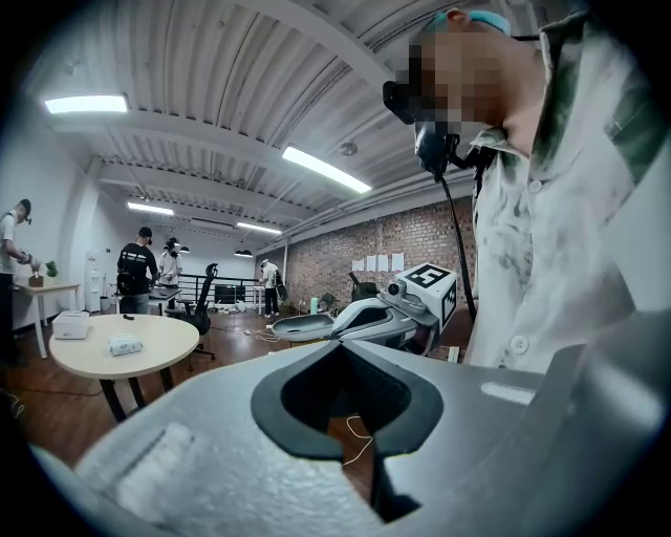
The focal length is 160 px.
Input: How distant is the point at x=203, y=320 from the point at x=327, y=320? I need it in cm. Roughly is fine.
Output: ~161 cm
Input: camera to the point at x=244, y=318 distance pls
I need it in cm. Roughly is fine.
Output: ~379 cm
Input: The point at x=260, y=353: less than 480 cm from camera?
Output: yes
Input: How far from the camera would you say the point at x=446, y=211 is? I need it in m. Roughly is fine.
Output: ~2.02 m
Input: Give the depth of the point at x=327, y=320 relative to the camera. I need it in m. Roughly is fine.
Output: ~1.19 m
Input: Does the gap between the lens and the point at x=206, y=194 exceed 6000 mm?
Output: no
